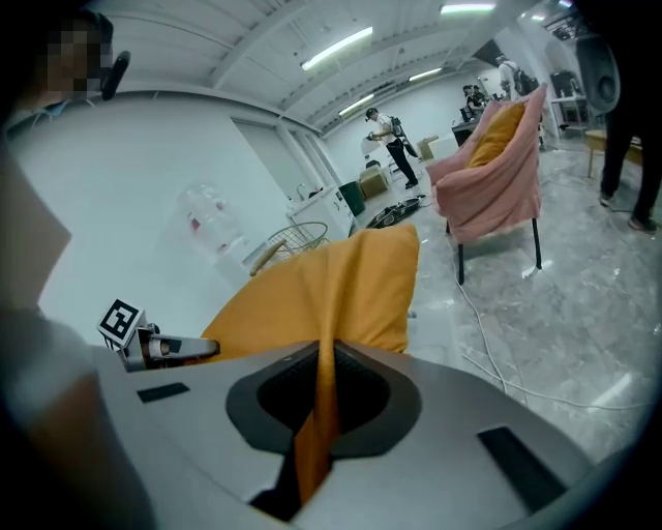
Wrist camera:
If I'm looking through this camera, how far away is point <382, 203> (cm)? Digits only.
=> 285.0
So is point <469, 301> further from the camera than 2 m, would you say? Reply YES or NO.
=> NO.
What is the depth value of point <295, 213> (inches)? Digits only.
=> 72.0
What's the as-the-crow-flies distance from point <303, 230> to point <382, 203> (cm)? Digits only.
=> 180.7
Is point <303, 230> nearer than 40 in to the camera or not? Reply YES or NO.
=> NO.
